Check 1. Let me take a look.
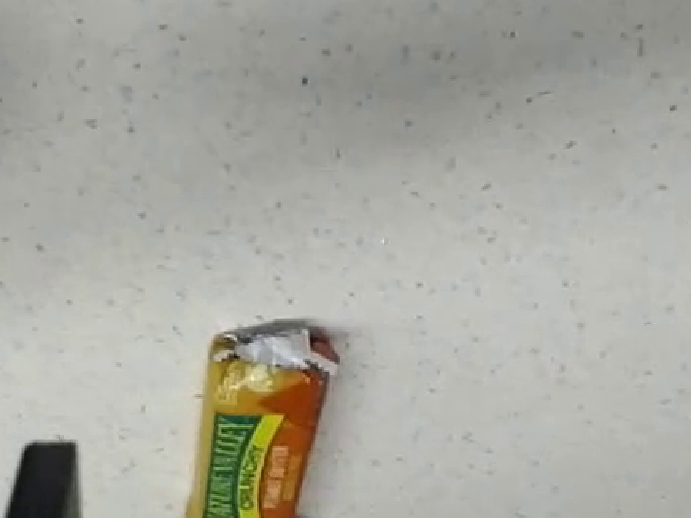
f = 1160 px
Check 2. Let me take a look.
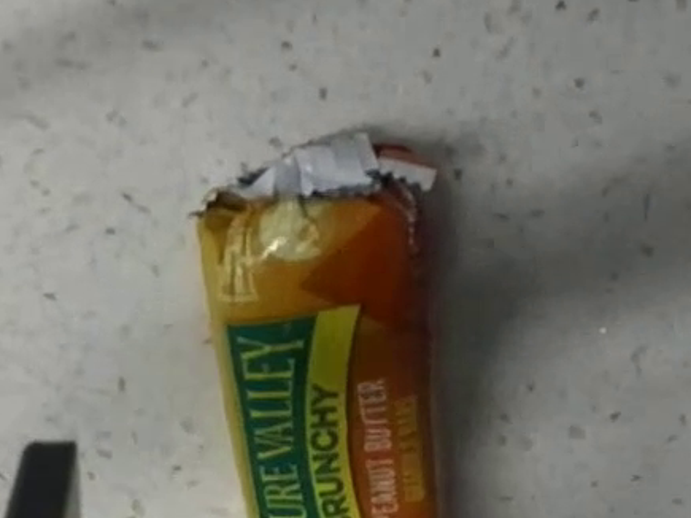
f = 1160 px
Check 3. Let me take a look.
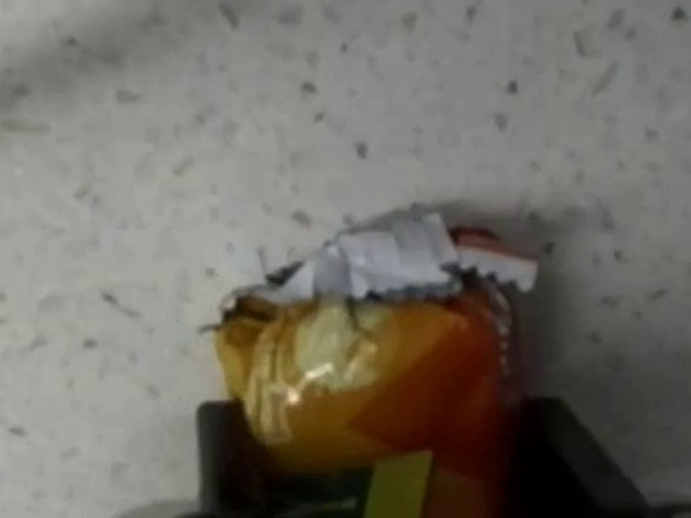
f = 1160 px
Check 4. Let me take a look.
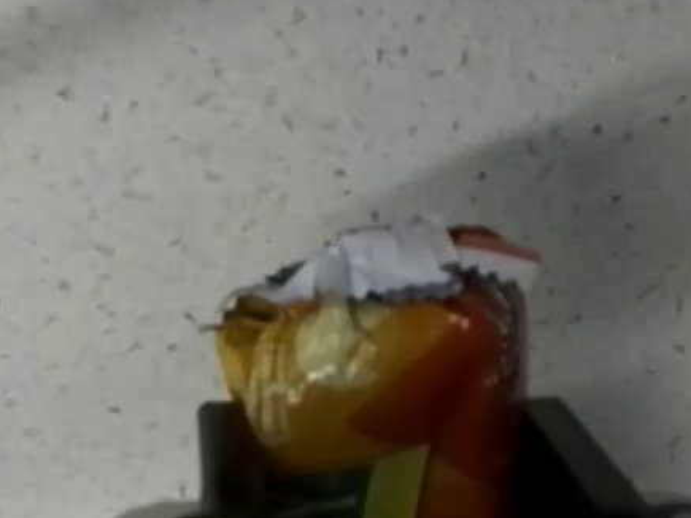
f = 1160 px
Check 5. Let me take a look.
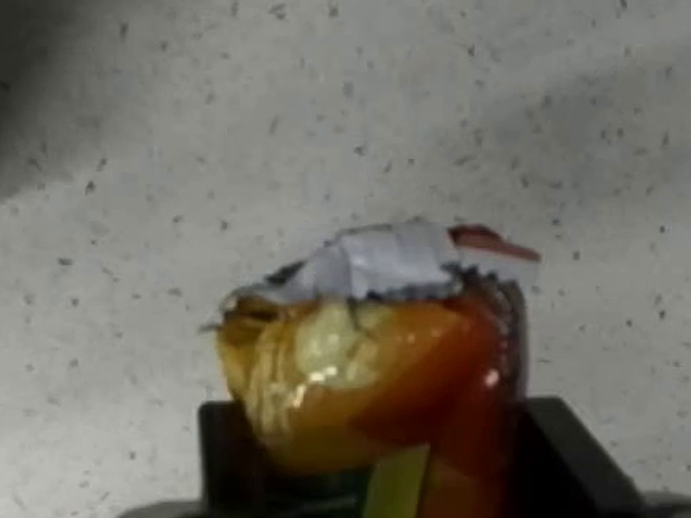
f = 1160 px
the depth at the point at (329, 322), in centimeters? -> 15.5
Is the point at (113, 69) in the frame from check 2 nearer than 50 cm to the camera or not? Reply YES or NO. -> YES
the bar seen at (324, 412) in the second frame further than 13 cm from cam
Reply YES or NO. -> YES
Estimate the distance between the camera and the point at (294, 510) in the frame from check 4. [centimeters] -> 15.8
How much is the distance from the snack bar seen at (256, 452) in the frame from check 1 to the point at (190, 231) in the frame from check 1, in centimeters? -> 9.0
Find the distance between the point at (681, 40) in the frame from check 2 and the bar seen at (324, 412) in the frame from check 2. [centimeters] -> 9.5
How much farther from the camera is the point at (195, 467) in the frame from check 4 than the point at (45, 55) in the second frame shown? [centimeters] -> 4.0
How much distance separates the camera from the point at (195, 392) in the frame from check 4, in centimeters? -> 24.1
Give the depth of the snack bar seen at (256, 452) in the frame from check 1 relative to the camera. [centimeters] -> 41.9
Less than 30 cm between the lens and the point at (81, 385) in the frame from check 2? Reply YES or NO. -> YES
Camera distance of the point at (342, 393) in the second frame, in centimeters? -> 22.0
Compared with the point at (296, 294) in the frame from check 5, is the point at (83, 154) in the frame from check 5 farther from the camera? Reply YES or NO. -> YES
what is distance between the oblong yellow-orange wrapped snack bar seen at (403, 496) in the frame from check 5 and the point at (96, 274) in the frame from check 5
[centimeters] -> 13.9
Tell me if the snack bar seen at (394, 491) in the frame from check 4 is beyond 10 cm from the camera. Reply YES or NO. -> YES
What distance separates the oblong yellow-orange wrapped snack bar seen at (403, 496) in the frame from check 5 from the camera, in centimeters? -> 15.7
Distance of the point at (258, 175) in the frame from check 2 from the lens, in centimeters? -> 22.5
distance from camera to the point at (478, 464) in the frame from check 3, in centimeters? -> 16.1
